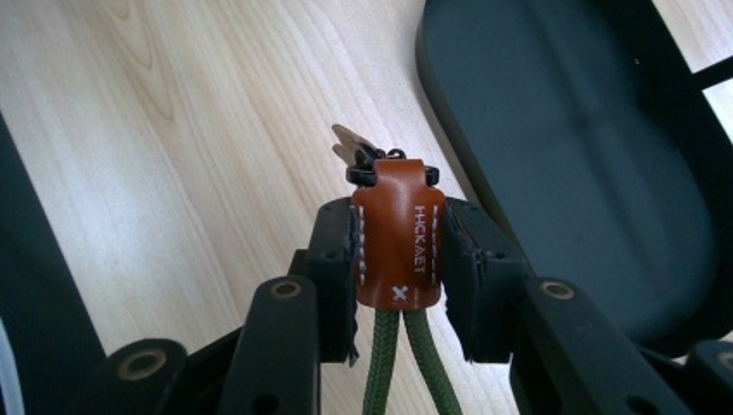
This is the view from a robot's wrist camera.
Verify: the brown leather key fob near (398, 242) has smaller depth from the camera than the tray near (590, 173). Yes
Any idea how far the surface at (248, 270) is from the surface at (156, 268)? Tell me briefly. Looks like 0.06m.
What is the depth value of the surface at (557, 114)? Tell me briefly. Approximately 0.27m.
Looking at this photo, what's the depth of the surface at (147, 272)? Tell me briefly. It's about 0.25m away.
